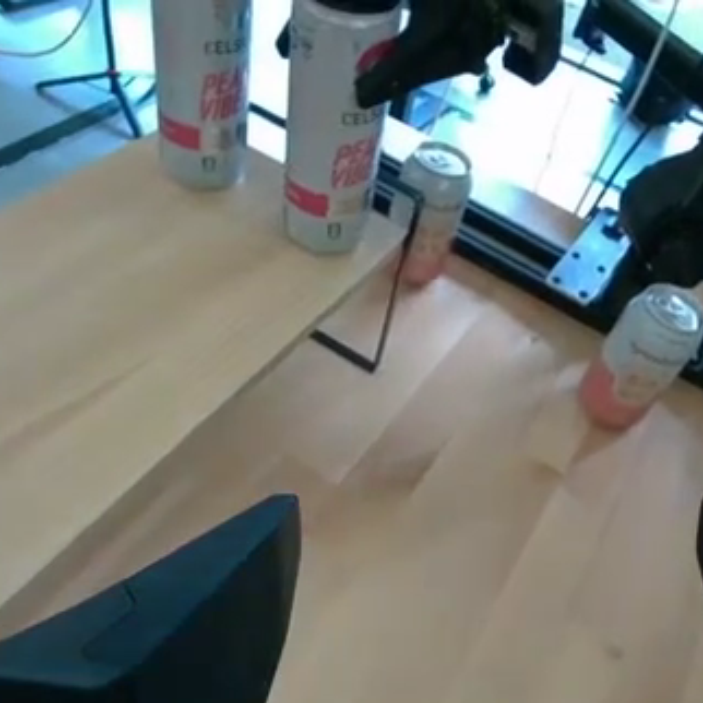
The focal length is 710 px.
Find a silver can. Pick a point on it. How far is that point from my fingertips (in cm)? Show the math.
Where the fingertips would meet: pixel (493, 524), depth ≈ 11.0 cm
Silver can: pixel (341, 42), depth ≈ 35.6 cm
Forward = object depth - fingertip depth = 35.6 - 11.0 = 24.6 cm
Right of the fingertips ≈ -5.4 cm
Down from the fingertips ≈ -20.0 cm
Distance = √(forward² + right² + down²) = √(24.6² + (-5.4)² + (-20.0)²) = 32.2 cm
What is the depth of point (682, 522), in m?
0.58
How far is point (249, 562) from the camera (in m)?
0.08
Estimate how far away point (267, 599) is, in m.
0.09
